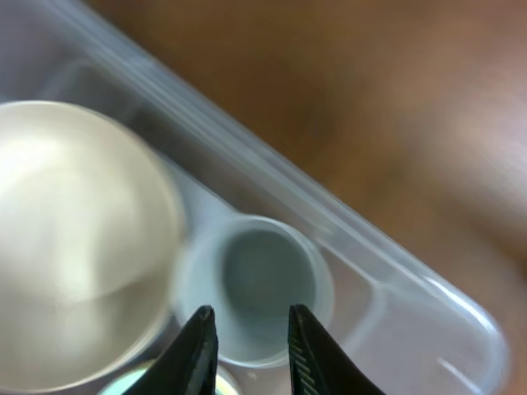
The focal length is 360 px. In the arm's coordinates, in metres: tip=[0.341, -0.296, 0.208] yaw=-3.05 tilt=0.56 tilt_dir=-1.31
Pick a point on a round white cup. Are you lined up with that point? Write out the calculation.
Round white cup: at (253, 270)
Where the gripper would land: (280, 262)
Offset right in the picture ≈ -0.023 m
Offset up in the picture ≈ -0.008 m
Picture right, in the arm's axes = (cos(yaw), sin(yaw)) = (cos(-3.05), sin(-3.05)) = (-0.996, -0.091)
Picture up, in the arm's axes = (-sin(yaw), cos(yaw)) = (0.091, -0.996)
Move = offset right × picture right + offset up × picture up = -0.023 × (-0.996, -0.091) + (-0.008) × (0.091, -0.996) = (0.022, 0.010) m
Goal = tip + move = (0.341, -0.296) + (0.022, 0.010) = (0.363, -0.286) m
Length of the move = √(0.022² + 0.010²) = 0.024 m
Lined up (within 0.02 m)? 0.024 ≥ 0.02, so no
